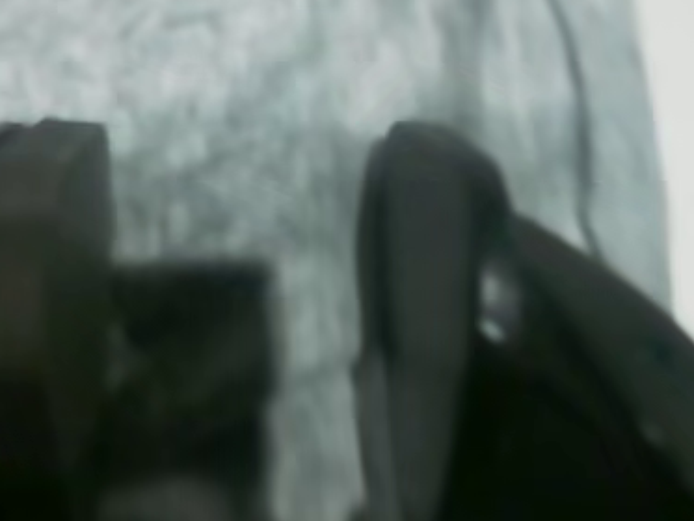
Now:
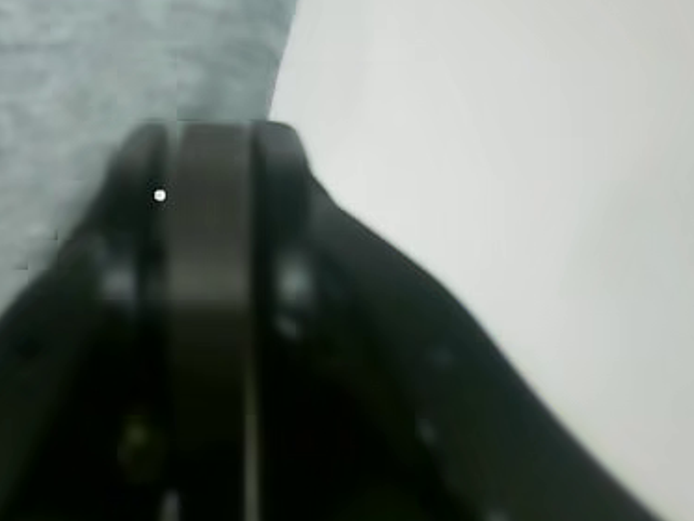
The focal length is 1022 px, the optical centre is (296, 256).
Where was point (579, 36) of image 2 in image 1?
out of view
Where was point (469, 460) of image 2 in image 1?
on the gripper
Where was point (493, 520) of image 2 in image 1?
on the gripper
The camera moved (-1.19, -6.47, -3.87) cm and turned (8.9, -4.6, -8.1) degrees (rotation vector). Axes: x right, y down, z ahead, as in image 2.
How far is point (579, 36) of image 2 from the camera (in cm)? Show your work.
In image 1: out of view, so can't triangulate
Estimated depth ~ 16.6 cm
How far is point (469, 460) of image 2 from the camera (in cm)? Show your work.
In image 1: it moves with the camera, so can't triangulate
Estimated depth ~ 7.0 cm
